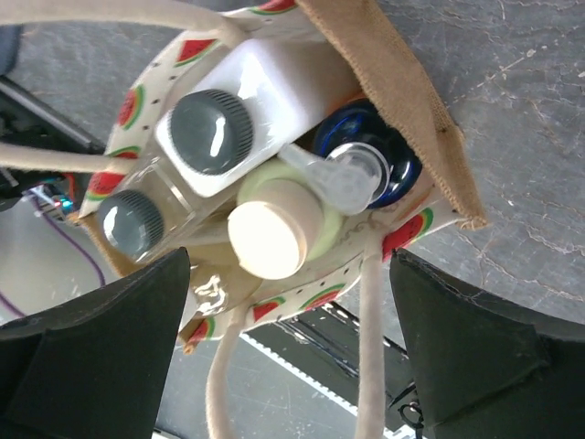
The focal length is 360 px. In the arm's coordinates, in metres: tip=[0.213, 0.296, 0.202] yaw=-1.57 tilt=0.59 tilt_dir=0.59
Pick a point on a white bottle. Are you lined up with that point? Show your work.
White bottle: at (271, 91)
Spot straight below the gripper: (318, 220)
Gap right in the picture: about -0.016 m
Gap up in the picture: about 0.066 m
Picture right, in the arm's axes = (cos(yaw), sin(yaw)) = (cos(-1.57), sin(-1.57)) = (0.001, -1.000)
Picture up, in the arm's axes = (-sin(yaw), cos(yaw)) = (1.000, 0.001)
Move = gap right * picture right + gap up * picture up = -0.016 * (0.001, -1.000) + 0.066 * (1.000, 0.001) = (0.066, 0.016) m
Target = tip + move = (0.213, 0.296) + (0.066, 0.016) = (0.279, 0.312) m
Distance to move = sqrt(0.066^2 + 0.016^2) = 0.068 m
Lined up (within 0.02 m)? 0.068 >= 0.02, so no
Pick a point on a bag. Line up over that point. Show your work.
Bag: at (335, 25)
Spot straight below the gripper: (318, 220)
Gap right in the picture: about 0.006 m
Gap up in the picture: about 0.091 m
Picture right, in the arm's axes = (cos(yaw), sin(yaw)) = (cos(-1.57), sin(-1.57)) = (0.001, -1.000)
Picture up, in the arm's axes = (-sin(yaw), cos(yaw)) = (1.000, 0.001)
Move = gap right * picture right + gap up * picture up = 0.006 * (0.001, -1.000) + 0.091 * (1.000, 0.001) = (0.091, -0.006) m
Target = tip + move = (0.213, 0.296) + (0.091, -0.006) = (0.304, 0.290) m
Distance to move = sqrt(0.091^2 + (-0.006)^2) = 0.091 m
Already lined up (within 0.02 m)? 0.091 >= 0.02, so no
